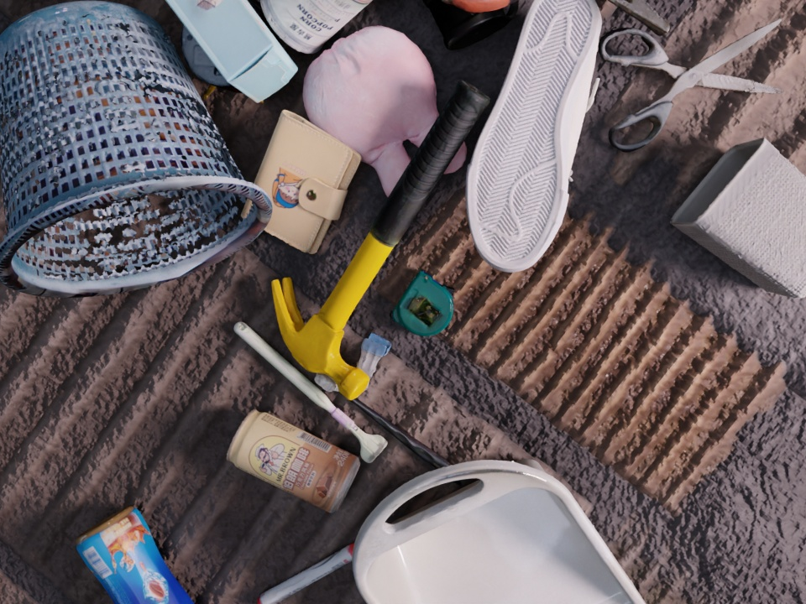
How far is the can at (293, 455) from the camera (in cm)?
73.6
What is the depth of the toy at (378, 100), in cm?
70.4
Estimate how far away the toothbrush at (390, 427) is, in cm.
74.7
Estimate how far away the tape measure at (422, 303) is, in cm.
72.9
